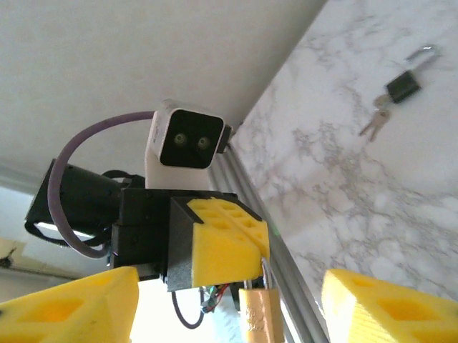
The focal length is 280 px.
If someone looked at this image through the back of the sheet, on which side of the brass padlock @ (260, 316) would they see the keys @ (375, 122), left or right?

left

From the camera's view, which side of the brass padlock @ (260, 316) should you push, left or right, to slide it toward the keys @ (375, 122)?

left

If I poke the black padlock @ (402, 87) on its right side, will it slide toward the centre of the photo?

yes

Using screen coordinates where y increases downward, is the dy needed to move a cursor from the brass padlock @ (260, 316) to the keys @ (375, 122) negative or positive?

negative

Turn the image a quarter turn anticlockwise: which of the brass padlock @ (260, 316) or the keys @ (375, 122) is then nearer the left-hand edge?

the keys

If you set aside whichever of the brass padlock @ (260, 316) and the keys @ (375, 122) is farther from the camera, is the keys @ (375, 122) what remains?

no

